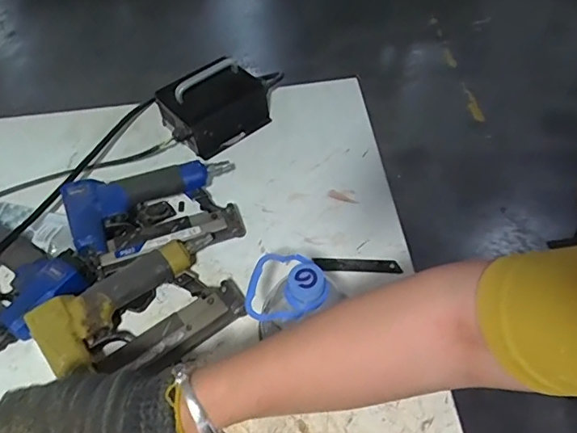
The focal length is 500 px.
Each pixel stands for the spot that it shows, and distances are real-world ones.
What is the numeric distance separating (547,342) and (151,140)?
0.63 m

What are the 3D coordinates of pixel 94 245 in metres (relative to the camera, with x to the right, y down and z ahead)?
(-0.223, 0.034, 0.578)

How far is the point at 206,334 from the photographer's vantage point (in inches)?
20.66

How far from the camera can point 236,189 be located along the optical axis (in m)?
0.67

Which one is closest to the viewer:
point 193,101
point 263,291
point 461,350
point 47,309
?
point 461,350

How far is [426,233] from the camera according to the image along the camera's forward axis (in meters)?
1.69

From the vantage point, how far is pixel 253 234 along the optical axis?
63.2 centimetres

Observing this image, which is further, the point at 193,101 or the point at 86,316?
the point at 193,101

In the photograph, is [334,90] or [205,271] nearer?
[205,271]

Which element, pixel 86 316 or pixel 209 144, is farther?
pixel 209 144

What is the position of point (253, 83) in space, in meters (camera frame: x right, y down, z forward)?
(-0.051, -0.193, 0.726)

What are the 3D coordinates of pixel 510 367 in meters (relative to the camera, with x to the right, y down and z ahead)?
(0.127, 0.087, 0.288)

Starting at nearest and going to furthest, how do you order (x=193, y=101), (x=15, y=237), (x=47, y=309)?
(x=47, y=309)
(x=15, y=237)
(x=193, y=101)

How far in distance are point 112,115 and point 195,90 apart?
0.17 meters

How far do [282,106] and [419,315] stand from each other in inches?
20.64

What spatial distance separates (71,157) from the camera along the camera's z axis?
2.433 feet

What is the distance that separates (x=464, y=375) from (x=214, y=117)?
49.2 cm

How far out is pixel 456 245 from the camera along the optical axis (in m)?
1.67

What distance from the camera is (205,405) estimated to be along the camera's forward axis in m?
0.34

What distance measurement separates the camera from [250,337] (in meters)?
0.53

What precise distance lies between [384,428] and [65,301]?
0.34 meters

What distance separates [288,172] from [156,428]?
424 mm

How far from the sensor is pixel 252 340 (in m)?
0.53
